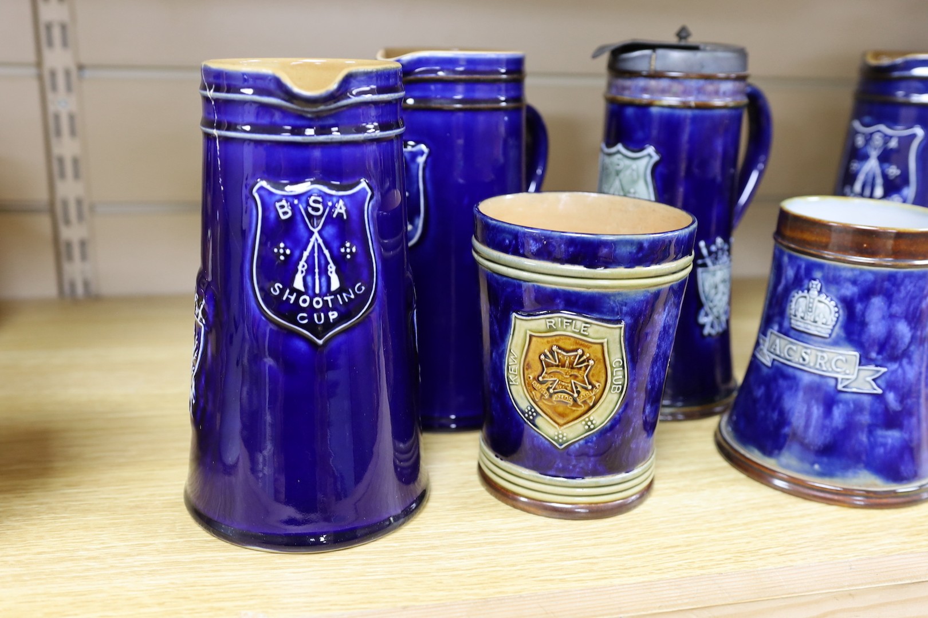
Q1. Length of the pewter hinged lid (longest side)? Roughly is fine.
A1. roughly 8 centimetres

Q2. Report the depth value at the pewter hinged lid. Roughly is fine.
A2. roughly 69 centimetres

